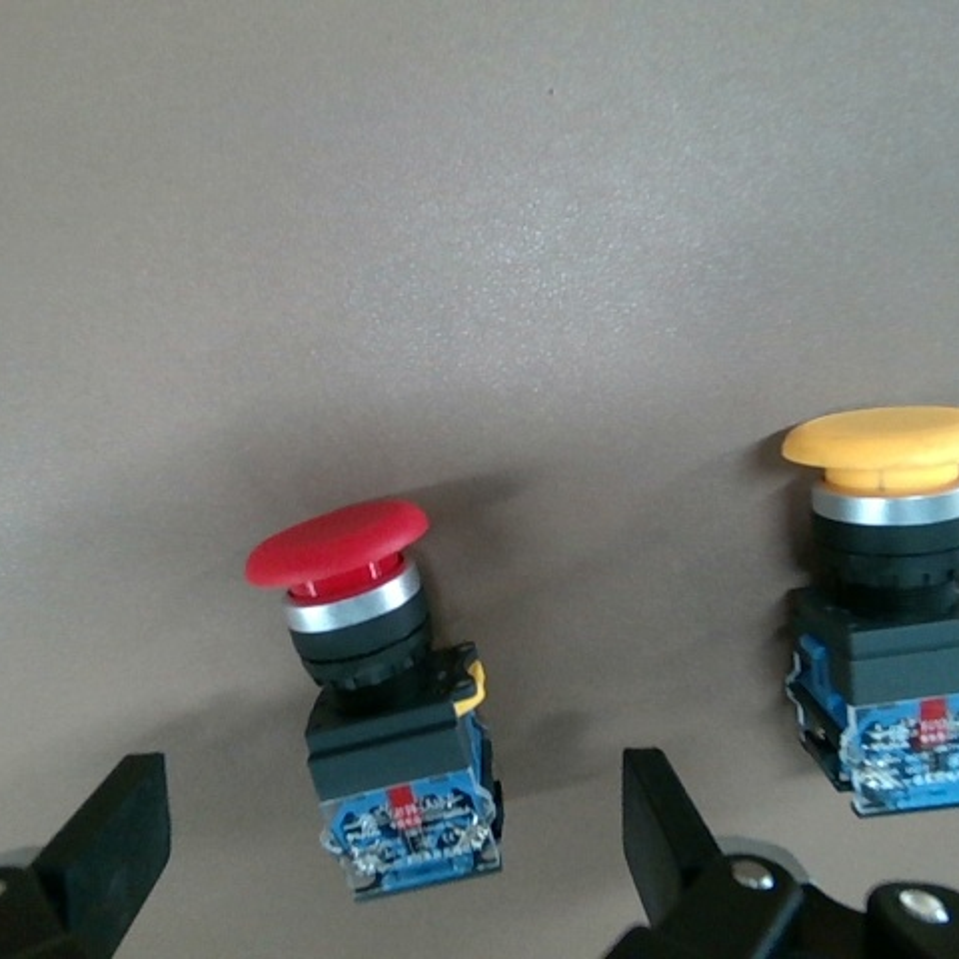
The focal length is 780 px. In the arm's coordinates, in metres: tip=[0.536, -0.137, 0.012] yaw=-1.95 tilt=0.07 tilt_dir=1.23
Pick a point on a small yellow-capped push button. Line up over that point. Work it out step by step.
Small yellow-capped push button: at (892, 450)
Where the gripper would land: (394, 764)
Error right in the picture ≈ 0.095 m
Error up in the picture ≈ 0.066 m
Picture right, in the arm's axes = (cos(yaw), sin(yaw)) = (cos(-1.95), sin(-1.95)) = (-0.370, -0.929)
Picture up, in the arm's axes = (-sin(yaw), cos(yaw)) = (0.929, -0.370)
Move = error right × picture right + error up × picture up = 0.095 × (-0.370, -0.929) + 0.066 × (0.929, -0.370) = (0.026, -0.113) m
New position = tip + move = (0.536, -0.137) + (0.026, -0.113) = (0.562, -0.250) m
Length of the move = √(0.026² + (-0.113)²) = 0.116 m
Lined up to begin with (within 0.02 m)? 0.116 ≥ 0.02, so no
